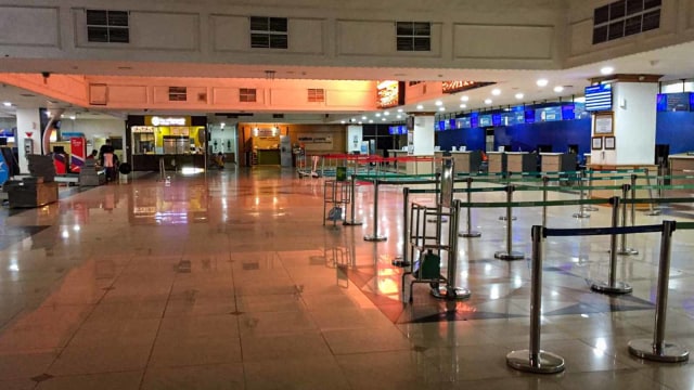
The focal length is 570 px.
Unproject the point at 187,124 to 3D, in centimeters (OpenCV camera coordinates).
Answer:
(-952, -423, 3400)

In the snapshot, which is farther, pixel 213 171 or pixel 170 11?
pixel 213 171

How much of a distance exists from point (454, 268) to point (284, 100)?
22.7 m

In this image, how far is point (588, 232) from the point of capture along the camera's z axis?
15.7ft

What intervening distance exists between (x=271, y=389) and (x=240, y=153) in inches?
1658

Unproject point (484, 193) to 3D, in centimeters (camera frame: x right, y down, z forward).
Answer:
(440, -5, 1831)

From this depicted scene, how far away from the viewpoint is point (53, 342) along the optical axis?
4.65 m

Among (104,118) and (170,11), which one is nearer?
(170,11)

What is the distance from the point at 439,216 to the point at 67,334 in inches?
146

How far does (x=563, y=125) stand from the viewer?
26.2 metres

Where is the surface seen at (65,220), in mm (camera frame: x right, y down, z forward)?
(-5963, 540, 12109)

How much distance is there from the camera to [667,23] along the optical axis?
10617 millimetres

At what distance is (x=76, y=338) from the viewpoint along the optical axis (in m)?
4.75

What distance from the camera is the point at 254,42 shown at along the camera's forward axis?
13016 mm

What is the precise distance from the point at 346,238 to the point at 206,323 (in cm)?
475

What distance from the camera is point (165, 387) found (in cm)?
381

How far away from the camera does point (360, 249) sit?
875 cm

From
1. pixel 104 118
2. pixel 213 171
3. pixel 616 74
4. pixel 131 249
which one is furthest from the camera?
pixel 104 118

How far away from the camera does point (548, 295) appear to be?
6.18 meters

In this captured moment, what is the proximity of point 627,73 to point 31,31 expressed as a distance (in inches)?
542

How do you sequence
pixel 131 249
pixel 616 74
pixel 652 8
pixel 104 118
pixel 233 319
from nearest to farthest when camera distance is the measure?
pixel 233 319
pixel 131 249
pixel 652 8
pixel 616 74
pixel 104 118

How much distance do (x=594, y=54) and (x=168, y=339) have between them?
11.5 meters

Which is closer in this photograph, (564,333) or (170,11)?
(564,333)
